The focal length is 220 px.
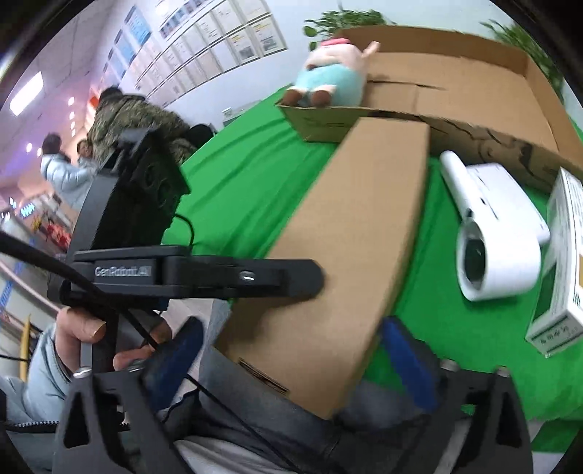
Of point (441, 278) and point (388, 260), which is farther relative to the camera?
point (441, 278)

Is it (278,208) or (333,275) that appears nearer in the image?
(333,275)

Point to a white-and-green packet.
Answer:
(561,263)

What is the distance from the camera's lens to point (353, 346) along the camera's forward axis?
101mm

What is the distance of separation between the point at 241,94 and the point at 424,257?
224.2 cm

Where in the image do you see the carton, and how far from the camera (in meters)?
(357, 248), 0.126 meters

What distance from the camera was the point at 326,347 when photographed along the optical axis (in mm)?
105

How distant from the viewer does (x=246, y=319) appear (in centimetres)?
12.8

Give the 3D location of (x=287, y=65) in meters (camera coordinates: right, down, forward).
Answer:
(-0.031, -1.400, 1.251)

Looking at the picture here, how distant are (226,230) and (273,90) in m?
1.810

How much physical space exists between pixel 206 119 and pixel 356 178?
9.446ft

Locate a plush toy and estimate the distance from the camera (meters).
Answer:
[332, 80], 0.238 meters

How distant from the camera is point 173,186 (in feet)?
0.422

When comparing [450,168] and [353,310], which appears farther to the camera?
[450,168]

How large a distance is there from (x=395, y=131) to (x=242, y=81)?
2072mm

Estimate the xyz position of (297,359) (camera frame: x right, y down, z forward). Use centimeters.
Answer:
(0.3, 5.6, 10.7)

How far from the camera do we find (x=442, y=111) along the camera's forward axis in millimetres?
225

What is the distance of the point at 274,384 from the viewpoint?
0.104 meters

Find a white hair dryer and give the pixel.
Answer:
(488, 241)

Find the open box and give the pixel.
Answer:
(456,84)

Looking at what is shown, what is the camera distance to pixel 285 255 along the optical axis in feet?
0.459

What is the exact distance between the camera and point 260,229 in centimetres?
27.5
